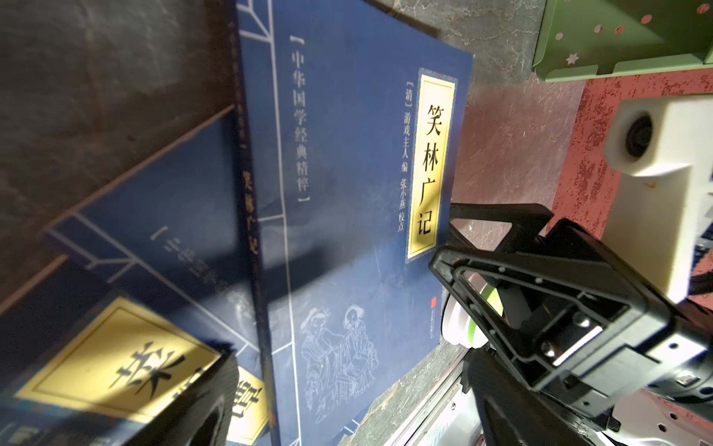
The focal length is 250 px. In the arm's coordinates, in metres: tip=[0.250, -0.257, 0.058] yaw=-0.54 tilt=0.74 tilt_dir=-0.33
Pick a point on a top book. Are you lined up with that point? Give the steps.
Top book: pixel (348, 194)
Spot straight below the gripper: (315, 324)
Offset right in the image: about 0.020 m
Offset up in the image: about 0.054 m
Image right, in the arm's axes = (cos(yaw), sin(yaw)) = (cos(-0.54), sin(-0.54)) = (0.858, -0.514)
Image up, in the arm's axes = (-sin(yaw), cos(yaw)) = (0.514, 0.858)
Move = offset right * image right + offset up * image up = 0.020 * (0.858, -0.514) + 0.054 * (0.514, 0.858) = (0.045, 0.036) m
Goal = tip + move = (0.250, -0.257) + (0.045, 0.036) = (0.295, -0.221) m
Length of the move = sqrt(0.045^2 + 0.036^2) = 0.058 m
Lined up (within 0.02 m)? 0.058 >= 0.02, so no
